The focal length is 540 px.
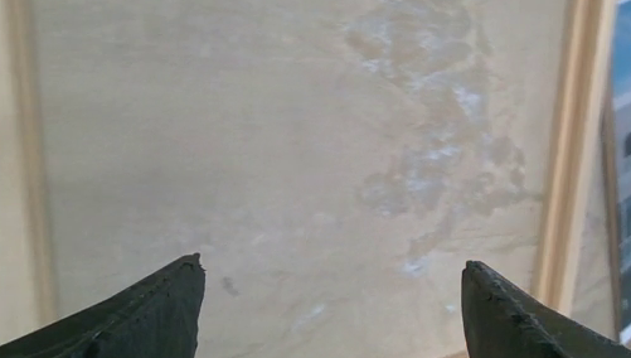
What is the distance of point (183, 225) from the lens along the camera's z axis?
0.25 m

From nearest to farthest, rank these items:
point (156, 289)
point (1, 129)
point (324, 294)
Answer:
point (156, 289)
point (1, 129)
point (324, 294)

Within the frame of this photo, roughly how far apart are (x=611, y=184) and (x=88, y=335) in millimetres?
389

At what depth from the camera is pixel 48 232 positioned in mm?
224

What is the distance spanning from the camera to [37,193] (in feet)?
0.71

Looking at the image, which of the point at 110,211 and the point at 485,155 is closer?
the point at 110,211

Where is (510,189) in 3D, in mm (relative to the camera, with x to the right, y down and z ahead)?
(126, 7, 339)

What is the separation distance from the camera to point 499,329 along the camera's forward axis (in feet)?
0.35

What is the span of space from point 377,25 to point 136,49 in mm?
115

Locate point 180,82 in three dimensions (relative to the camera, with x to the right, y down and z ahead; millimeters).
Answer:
(-56, -40, 233)

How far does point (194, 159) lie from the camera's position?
24.4 centimetres

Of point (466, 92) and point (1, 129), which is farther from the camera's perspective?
point (466, 92)

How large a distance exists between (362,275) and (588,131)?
180 mm

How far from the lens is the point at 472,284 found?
130 mm

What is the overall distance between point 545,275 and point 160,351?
12.85 inches

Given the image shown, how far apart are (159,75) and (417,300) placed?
197 mm

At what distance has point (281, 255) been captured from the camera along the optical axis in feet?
0.90

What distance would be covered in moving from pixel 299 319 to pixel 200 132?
0.11 meters

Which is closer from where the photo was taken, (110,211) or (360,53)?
(110,211)

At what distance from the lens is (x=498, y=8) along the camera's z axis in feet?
0.99

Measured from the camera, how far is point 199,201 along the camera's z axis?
249 mm

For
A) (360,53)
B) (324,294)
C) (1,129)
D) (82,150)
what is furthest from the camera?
(324,294)

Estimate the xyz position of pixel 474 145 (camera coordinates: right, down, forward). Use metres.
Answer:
(0.095, -0.020, 0.317)
